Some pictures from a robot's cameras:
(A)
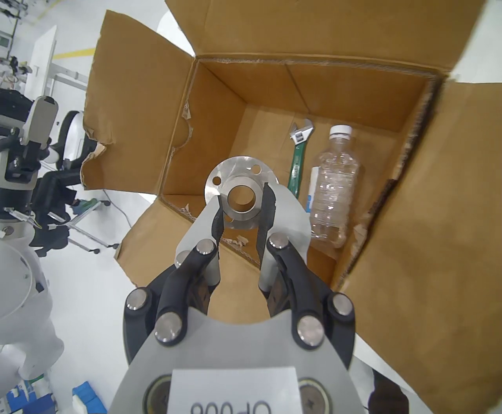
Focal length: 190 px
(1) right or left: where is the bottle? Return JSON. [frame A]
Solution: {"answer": "right"}
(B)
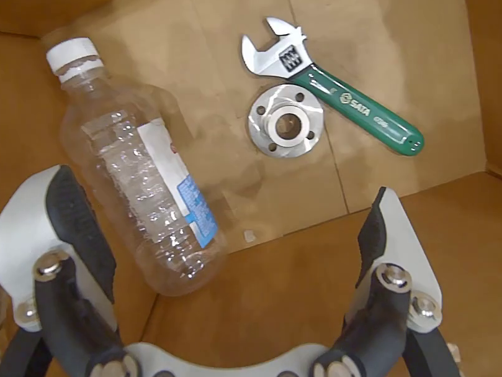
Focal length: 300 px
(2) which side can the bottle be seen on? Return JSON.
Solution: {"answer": "left"}
